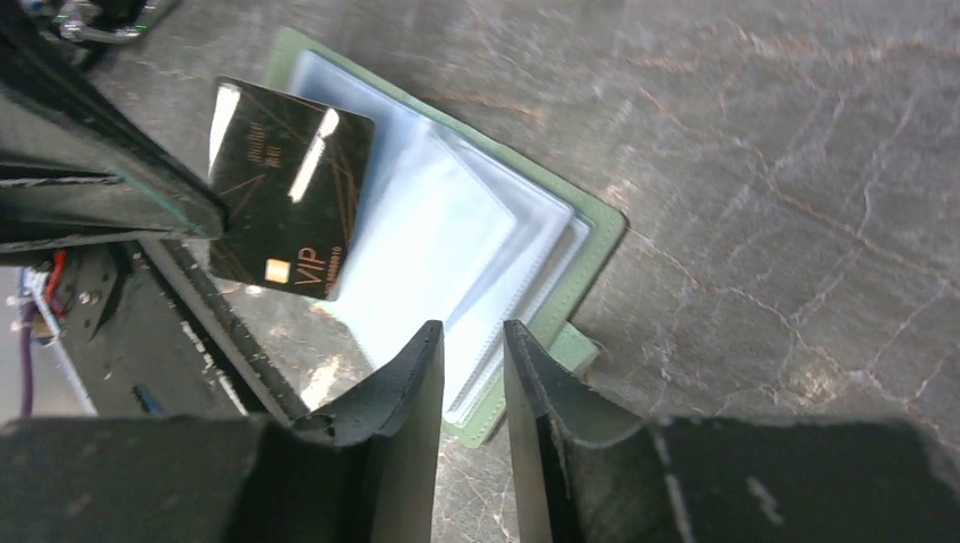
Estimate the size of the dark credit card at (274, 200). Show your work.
Real span ~ 7.8 cm
Opposite edges: (257, 284), (297, 97)
Span in pixels = sqrt((297 - 257)**2 + (284 - 97)**2) = 191 px
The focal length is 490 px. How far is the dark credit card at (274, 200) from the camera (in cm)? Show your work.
Depth = focal length * real span / span in pixels = 490 * 7.8 / 191 = 20.0 cm
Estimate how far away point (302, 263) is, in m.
0.21
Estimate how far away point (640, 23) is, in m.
0.16
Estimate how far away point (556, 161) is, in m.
0.18
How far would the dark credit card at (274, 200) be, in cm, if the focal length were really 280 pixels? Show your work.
Depth = focal length * real span / span in pixels = 280 * 7.8 / 191 = 11.4 cm
